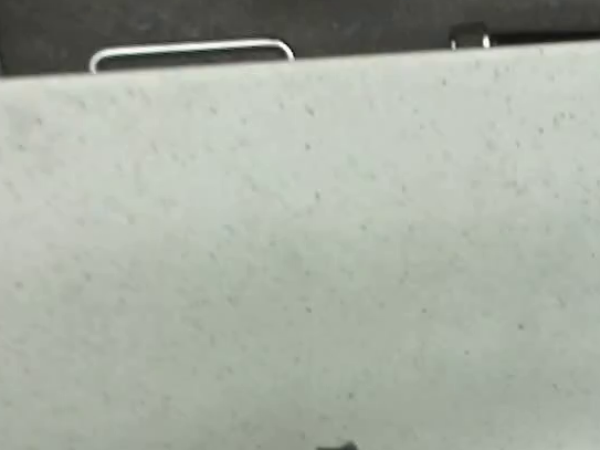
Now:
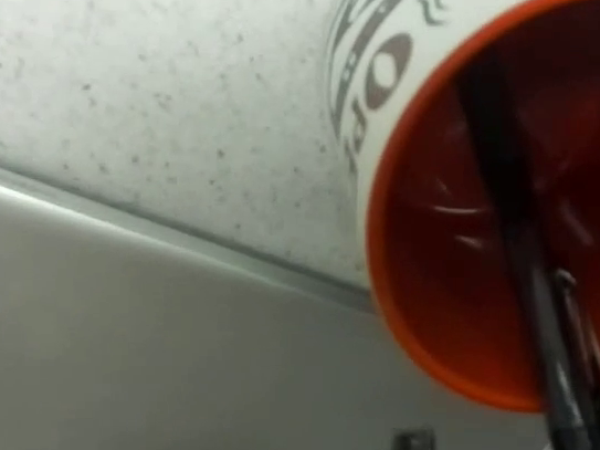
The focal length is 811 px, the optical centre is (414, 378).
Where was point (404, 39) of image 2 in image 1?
out of view
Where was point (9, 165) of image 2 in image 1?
out of view
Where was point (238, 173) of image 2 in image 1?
out of view
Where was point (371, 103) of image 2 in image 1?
out of view
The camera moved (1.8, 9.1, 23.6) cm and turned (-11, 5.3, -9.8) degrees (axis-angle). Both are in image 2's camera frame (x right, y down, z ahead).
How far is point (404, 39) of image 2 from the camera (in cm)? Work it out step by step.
Same point in image 1: out of view, so can't triangulate
Depth ≈ 14.2 cm
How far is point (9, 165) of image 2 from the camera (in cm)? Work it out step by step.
Same point in image 1: out of view, so can't triangulate
Depth ≈ 21.4 cm
